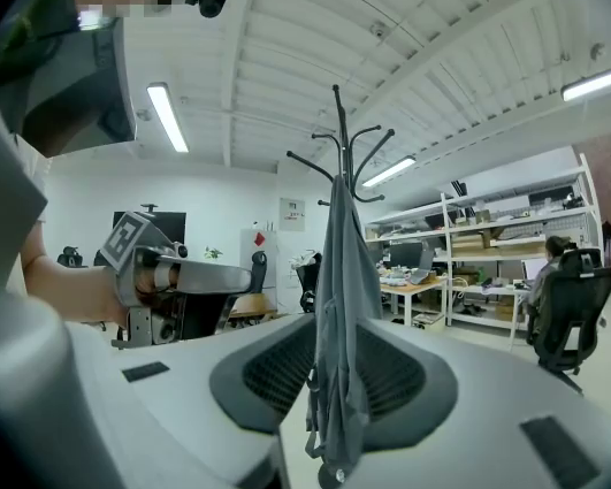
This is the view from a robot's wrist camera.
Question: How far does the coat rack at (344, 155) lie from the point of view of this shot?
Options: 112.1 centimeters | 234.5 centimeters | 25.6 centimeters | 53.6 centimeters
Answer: 53.6 centimeters

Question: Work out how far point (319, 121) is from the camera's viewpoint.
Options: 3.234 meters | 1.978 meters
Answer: 1.978 meters

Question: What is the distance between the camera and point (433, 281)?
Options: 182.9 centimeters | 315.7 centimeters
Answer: 182.9 centimeters

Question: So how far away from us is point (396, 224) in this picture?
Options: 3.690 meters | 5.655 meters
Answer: 3.690 meters

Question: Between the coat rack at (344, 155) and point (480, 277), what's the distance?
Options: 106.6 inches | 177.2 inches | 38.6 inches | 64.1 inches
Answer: 106.6 inches

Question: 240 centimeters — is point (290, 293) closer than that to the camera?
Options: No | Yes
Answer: No

